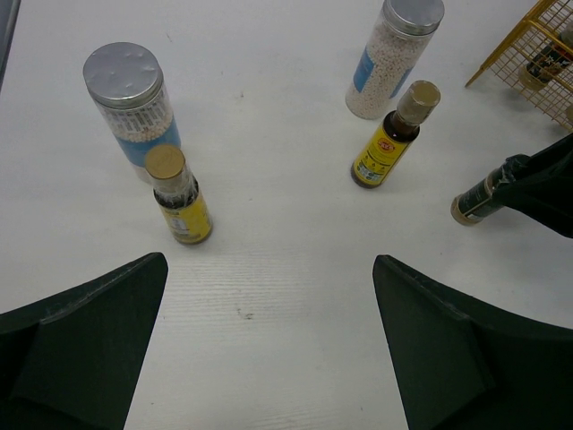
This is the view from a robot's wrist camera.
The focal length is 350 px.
the silver jar at 122,72 forward separation from the fingertips along the gripper's axis = 6.8 inches
the slim yellow-labelled bottle at 398,130 left/right from fingers = 4.4 inches right
the slim yellow-labelled bottle at 398,130 offset from the jaw tips along pointing direction = 7.4 inches
sideways move to the silver jar at 122,72 = 4.7 inches left
